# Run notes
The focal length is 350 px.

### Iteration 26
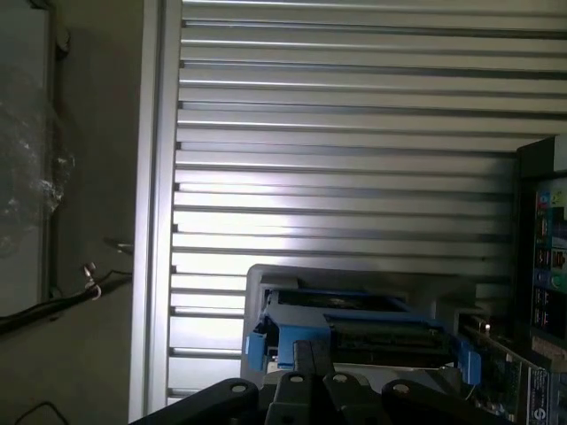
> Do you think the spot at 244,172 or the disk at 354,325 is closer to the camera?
the disk at 354,325
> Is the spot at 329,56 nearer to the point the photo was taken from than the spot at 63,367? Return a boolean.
true
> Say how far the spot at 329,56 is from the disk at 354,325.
26.3 cm
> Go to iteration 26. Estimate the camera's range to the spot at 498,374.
26.2 cm
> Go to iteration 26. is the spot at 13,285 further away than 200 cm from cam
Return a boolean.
false

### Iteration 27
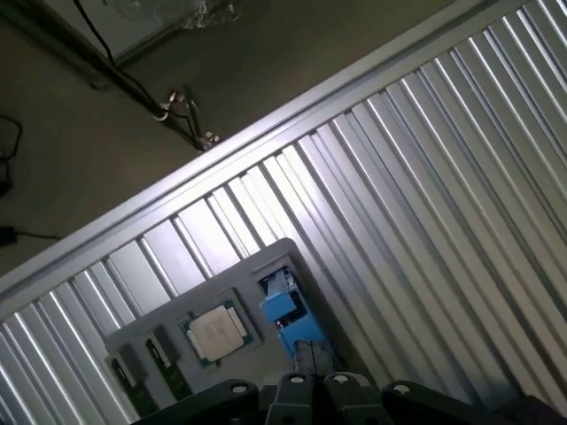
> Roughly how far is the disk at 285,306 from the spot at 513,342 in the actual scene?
28.8 cm

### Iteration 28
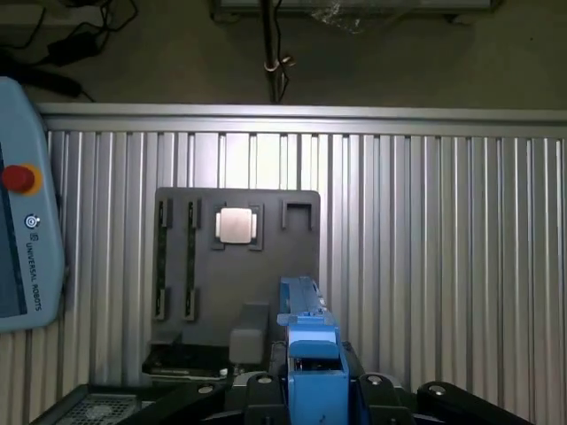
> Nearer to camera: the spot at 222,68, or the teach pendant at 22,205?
the teach pendant at 22,205
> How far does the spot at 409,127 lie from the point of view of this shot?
44.9 cm
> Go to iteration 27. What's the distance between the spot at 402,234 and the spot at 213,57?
103.3 cm
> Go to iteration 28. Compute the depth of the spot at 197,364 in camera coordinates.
36.7 cm
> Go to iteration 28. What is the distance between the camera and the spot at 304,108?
44.8 cm
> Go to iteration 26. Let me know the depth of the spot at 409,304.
32.8 cm
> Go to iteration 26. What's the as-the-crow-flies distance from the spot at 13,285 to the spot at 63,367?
33.1 cm
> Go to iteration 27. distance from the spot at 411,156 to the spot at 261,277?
18.8 cm
